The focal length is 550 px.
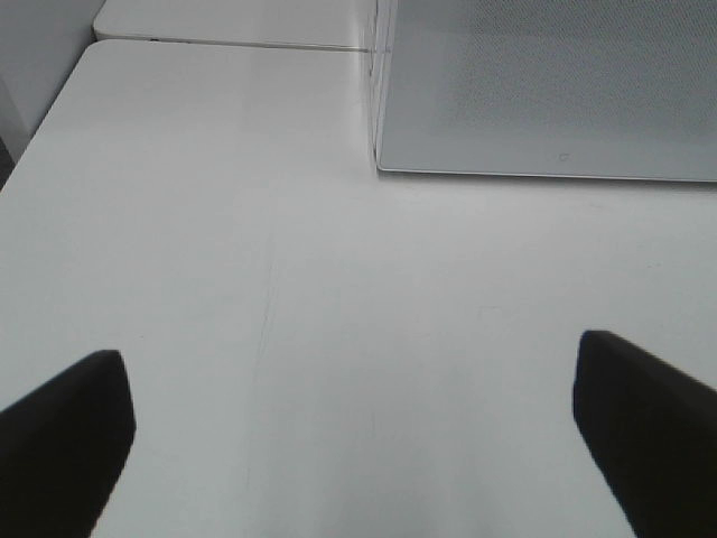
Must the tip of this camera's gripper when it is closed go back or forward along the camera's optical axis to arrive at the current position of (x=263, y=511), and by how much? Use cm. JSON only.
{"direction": "forward", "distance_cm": 21.7}

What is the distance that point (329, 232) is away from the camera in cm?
49.9

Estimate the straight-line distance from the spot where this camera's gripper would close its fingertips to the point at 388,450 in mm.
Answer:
267

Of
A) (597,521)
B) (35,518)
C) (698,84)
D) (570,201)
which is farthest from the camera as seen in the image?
(570,201)

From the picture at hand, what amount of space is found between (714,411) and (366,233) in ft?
1.375

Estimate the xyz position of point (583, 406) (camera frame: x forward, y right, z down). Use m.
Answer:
(0.119, 0.049, 0.035)

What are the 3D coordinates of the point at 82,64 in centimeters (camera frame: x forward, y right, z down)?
(67.7, -33.2, -21.9)

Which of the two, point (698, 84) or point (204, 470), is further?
point (698, 84)

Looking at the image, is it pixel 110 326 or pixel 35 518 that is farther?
pixel 110 326

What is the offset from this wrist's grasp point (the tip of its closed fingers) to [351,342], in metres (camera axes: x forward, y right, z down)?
(0.301, -0.004, 0.043)

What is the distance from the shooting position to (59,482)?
3.70 inches

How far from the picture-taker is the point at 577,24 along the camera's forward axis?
17.08 inches

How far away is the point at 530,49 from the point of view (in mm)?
449

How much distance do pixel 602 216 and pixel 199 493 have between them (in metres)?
0.413

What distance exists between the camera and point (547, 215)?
20.50 inches

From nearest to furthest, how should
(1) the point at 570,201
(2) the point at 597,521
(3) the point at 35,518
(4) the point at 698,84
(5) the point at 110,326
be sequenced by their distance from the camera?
(3) the point at 35,518 < (2) the point at 597,521 < (5) the point at 110,326 < (4) the point at 698,84 < (1) the point at 570,201

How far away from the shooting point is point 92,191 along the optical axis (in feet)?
1.724

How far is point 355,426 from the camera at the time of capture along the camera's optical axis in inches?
14.81

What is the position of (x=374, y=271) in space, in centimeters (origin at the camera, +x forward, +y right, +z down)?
(47.0, 1.6, 2.3)

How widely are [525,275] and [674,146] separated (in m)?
0.198

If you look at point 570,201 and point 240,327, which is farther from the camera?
point 570,201

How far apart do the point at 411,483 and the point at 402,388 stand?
66 millimetres

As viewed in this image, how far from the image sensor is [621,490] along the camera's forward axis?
0.106 metres

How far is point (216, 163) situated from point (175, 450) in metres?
0.294

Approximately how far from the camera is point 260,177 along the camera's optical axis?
54.7cm

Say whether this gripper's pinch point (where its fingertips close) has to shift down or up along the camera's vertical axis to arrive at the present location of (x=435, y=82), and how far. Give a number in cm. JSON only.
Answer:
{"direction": "up", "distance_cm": 16.7}

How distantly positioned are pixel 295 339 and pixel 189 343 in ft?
0.257
